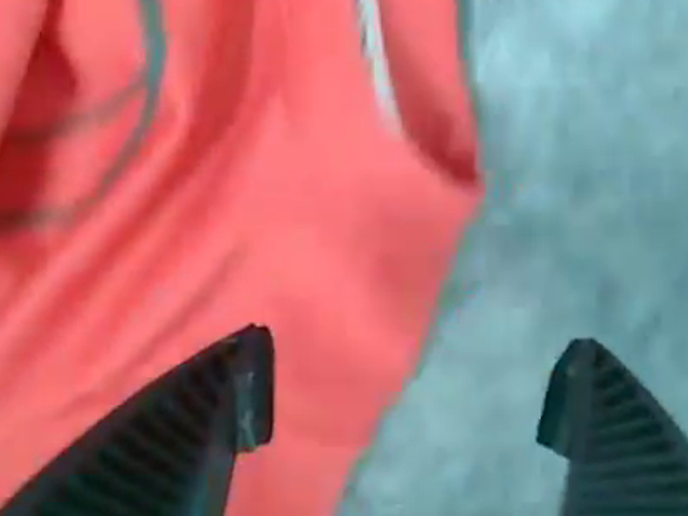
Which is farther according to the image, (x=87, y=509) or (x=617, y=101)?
(x=617, y=101)

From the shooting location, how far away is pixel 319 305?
0.650 ft

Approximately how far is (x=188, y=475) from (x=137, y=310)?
10.0 centimetres

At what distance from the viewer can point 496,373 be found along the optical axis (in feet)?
0.700

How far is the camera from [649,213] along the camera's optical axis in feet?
0.657

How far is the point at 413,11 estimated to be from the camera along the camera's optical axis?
0.177 metres

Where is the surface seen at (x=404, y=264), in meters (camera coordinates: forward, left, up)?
(0.197, -0.015, -0.001)

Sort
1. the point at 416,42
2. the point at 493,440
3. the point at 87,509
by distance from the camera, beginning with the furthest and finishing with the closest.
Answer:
the point at 493,440
the point at 416,42
the point at 87,509

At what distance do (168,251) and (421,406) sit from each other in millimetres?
79

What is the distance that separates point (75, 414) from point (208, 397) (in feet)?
0.342

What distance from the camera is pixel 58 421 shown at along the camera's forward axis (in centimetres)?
20.3

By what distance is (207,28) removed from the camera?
17.7cm

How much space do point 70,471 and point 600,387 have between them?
0.073 m

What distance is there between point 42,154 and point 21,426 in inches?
2.81

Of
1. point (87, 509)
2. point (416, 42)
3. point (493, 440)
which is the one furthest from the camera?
point (493, 440)

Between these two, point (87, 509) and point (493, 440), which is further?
point (493, 440)

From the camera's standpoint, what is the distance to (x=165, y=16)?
0.176 metres

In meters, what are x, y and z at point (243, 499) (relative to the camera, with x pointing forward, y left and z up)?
(0.219, 0.028, -0.066)

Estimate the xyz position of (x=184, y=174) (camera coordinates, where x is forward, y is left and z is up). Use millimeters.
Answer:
(186, 38, 20)

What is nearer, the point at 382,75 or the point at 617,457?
the point at 617,457

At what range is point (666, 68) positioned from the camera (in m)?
0.188

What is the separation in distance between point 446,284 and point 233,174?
0.061m

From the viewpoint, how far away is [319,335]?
201 millimetres
